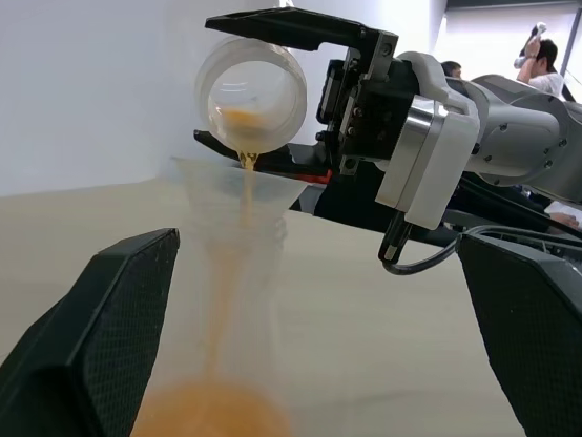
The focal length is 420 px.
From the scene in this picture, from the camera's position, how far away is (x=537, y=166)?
0.254 m

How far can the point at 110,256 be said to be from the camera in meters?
0.075

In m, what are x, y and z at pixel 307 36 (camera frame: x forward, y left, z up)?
(0.193, -0.008, 0.085)

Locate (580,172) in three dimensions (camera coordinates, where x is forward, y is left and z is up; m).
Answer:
(0.254, -0.179, 0.028)

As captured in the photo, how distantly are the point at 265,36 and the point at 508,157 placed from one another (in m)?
0.155

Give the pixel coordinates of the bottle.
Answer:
[268,249]

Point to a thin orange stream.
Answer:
[251, 165]

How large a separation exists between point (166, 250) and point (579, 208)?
0.278 meters

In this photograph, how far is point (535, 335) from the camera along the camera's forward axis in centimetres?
7.0

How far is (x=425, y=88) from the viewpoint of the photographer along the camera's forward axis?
184mm

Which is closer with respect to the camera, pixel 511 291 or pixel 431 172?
pixel 511 291

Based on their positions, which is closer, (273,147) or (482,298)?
(482,298)

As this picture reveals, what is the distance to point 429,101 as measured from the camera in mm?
170

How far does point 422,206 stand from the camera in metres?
0.165

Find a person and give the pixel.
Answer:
(543, 54)

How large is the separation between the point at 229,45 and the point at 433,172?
4.45 inches

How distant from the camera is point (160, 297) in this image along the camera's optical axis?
8.8 cm

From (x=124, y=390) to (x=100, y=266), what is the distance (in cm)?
2.2

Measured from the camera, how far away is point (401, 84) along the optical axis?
0.188 meters

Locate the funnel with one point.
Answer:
(231, 181)

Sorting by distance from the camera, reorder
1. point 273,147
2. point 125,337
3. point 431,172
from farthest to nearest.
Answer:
point 273,147
point 431,172
point 125,337
